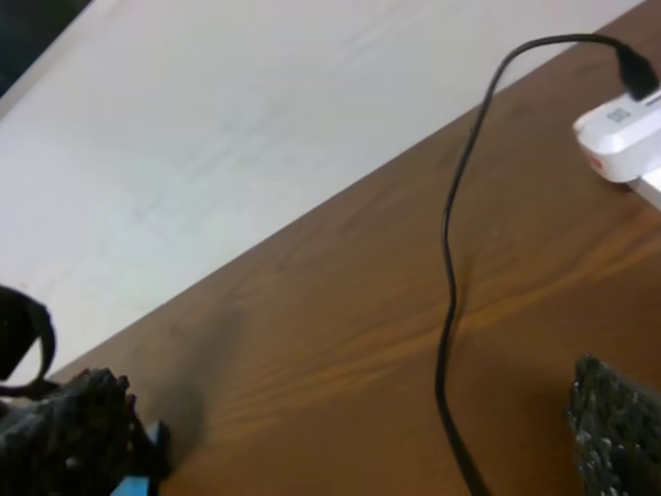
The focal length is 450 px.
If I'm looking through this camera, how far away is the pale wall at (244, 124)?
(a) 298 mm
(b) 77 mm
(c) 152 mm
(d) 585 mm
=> d
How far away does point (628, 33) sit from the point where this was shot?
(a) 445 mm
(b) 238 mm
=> a
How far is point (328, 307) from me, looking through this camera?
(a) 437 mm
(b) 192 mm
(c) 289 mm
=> a
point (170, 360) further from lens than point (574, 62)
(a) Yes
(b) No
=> a
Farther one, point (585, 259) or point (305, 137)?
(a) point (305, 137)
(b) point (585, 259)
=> a
